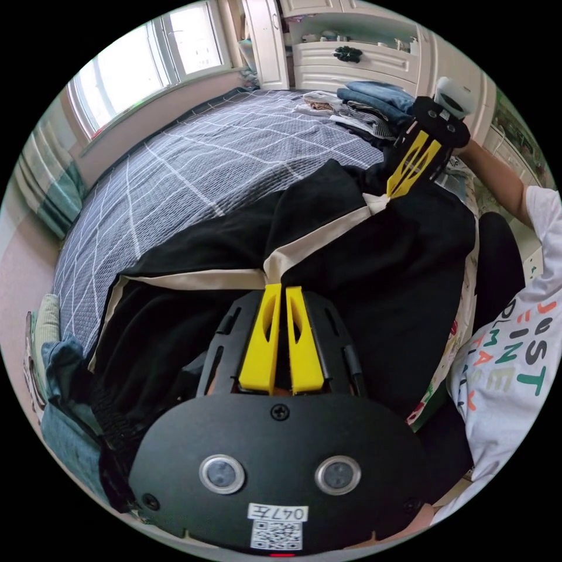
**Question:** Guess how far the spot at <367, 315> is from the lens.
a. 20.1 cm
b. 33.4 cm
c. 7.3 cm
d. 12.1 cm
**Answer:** a. 20.1 cm

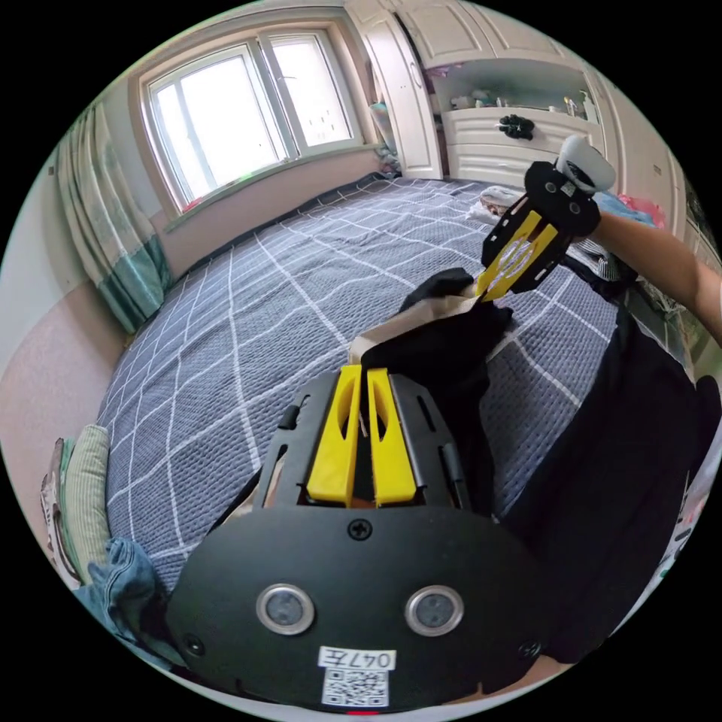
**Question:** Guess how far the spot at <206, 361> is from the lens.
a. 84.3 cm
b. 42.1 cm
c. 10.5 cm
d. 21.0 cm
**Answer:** b. 42.1 cm

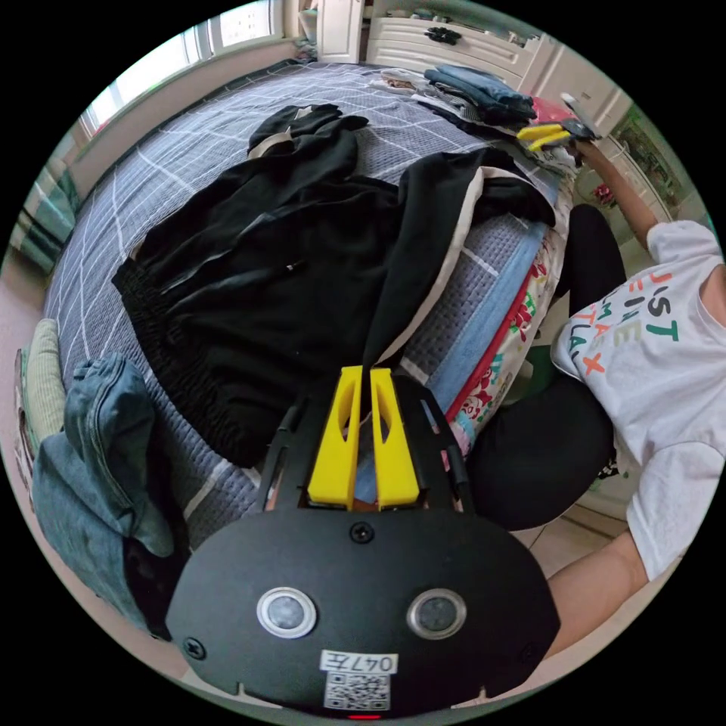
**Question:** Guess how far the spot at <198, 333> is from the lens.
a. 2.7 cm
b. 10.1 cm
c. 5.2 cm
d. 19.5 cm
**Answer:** d. 19.5 cm

